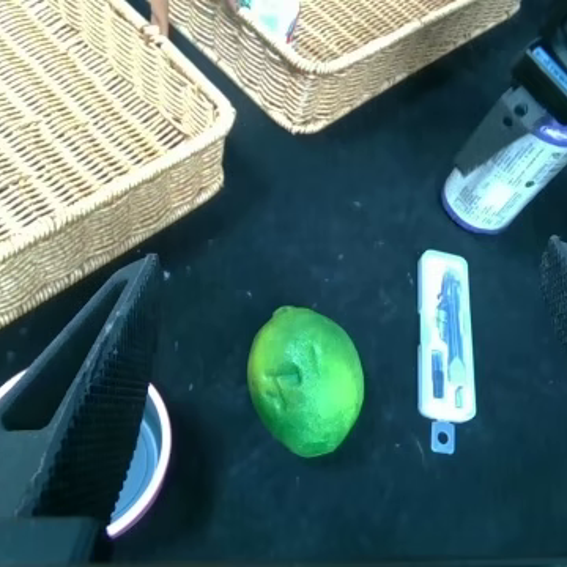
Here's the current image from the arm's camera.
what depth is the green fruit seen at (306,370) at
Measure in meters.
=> Roughly 0.267 m.
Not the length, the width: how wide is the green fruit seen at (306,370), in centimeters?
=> Roughly 7.0 cm.
